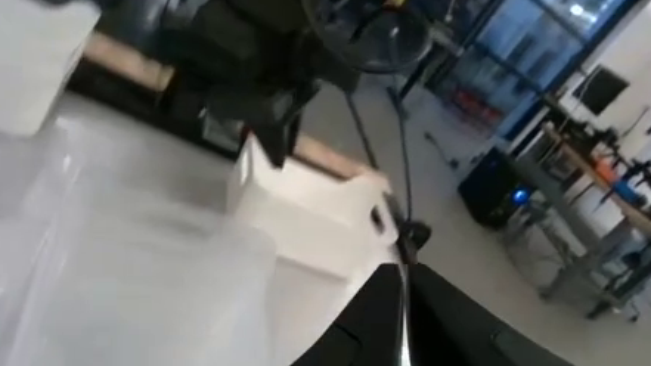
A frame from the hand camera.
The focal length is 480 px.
How much farther into the scene does the spot at pixel (425, 188) lie than the spot at pixel (360, 251)? Round it.
~2.9 metres
Any idea how far the spot at pixel (585, 16) is from the spot at pixel (583, 90)? Round it.
~1.2 metres
Say which is nearer to the lens: the spot at pixel (583, 90) or the spot at pixel (631, 349).
the spot at pixel (631, 349)
